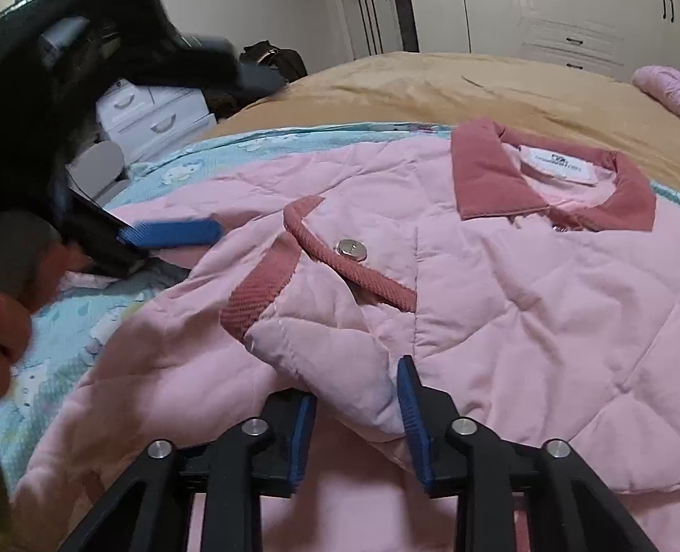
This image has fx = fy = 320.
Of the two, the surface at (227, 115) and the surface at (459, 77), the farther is the surface at (227, 115).
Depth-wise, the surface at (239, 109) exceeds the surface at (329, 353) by 51.5 inches.
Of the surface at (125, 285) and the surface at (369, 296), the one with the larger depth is the surface at (125, 285).
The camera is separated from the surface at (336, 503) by 4.4 inches.
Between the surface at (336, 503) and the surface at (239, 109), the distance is 66.2 inches.
